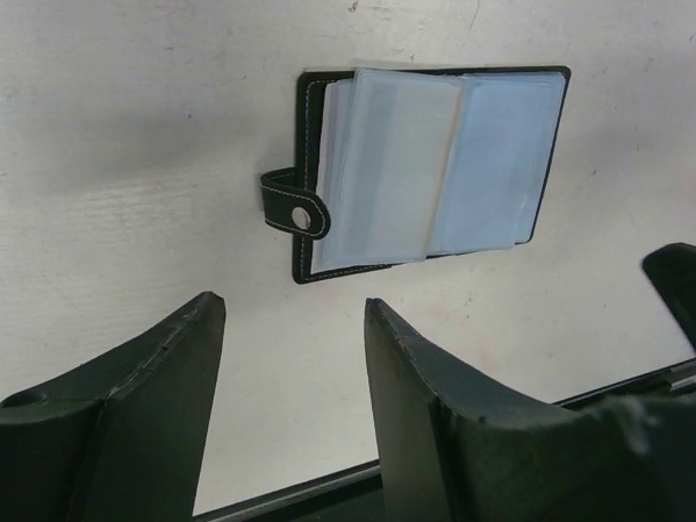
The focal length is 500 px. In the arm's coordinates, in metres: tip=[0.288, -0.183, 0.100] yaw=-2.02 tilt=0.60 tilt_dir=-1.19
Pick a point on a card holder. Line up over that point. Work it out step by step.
Card holder: at (295, 211)
Going straight down, the gripper lands at: (212, 205)
Gap right in the picture ≈ 0.026 m
Gap up in the picture ≈ 0.005 m
Picture right, in the arm's axes = (cos(yaw), sin(yaw)) = (cos(-2.02), sin(-2.02)) = (-0.434, -0.901)
Picture up, in the arm's axes = (-sin(yaw), cos(yaw)) = (0.901, -0.434)
Move = gap right × picture right + gap up × picture up = 0.026 × (-0.434, -0.901) + 0.005 × (0.901, -0.434) = (-0.007, -0.026) m
Target = tip + move = (0.288, -0.183) + (-0.007, -0.026) = (0.281, -0.209) m
Distance to move = √((-0.007)² + (-0.026)²) = 0.027 m
Lined up before the move (within 0.02 m)? 0.027 ≥ 0.02, so no
